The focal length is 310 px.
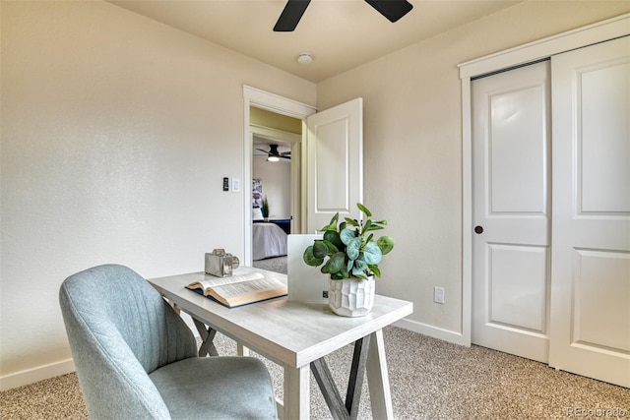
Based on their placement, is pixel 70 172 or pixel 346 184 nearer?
pixel 70 172

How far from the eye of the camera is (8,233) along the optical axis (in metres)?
1.69

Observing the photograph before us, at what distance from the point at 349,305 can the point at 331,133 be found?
228cm

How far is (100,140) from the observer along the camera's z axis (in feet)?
6.49

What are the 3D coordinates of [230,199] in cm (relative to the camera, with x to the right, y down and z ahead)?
(-71, -9, 260)

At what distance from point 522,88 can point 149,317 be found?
8.12 ft

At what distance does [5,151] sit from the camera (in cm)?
168

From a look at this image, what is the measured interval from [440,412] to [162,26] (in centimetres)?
297

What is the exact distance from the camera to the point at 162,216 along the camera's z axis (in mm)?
2227

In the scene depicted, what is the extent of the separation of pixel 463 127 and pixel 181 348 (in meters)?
2.22

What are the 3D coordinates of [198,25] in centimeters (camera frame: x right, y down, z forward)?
(-85, -135, 223)

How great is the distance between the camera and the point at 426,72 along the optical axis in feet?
8.01

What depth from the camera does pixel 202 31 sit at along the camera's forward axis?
2.32 meters

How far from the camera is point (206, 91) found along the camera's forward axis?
2443mm

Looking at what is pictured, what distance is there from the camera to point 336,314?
2.98ft

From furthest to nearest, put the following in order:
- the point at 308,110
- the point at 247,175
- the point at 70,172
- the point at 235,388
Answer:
1. the point at 308,110
2. the point at 247,175
3. the point at 70,172
4. the point at 235,388

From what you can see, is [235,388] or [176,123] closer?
[235,388]

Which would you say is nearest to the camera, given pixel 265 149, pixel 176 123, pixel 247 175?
pixel 176 123

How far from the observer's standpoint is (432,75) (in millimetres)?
2410

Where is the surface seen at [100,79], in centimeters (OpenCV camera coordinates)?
(-138, -84, 197)

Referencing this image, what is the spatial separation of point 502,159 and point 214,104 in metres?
2.20

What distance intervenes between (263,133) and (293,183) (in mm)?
855

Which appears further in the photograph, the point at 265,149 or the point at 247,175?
the point at 265,149
